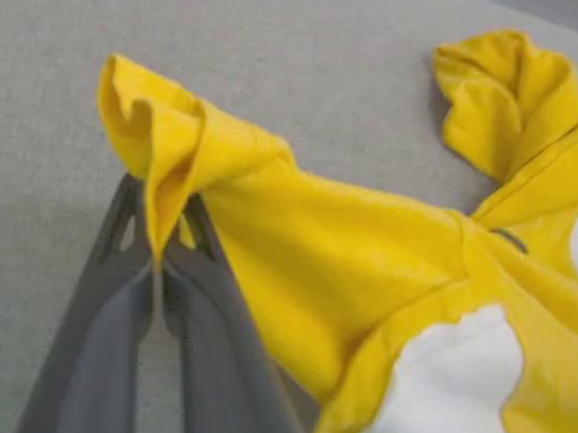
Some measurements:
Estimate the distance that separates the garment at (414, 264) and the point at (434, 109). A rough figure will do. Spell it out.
twenty-one centimetres
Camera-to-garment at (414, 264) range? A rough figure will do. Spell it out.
fifteen centimetres
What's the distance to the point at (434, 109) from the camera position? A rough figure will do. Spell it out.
thirty-four centimetres
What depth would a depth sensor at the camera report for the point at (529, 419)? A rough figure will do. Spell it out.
eighteen centimetres
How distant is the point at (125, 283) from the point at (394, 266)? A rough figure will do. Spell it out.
eight centimetres
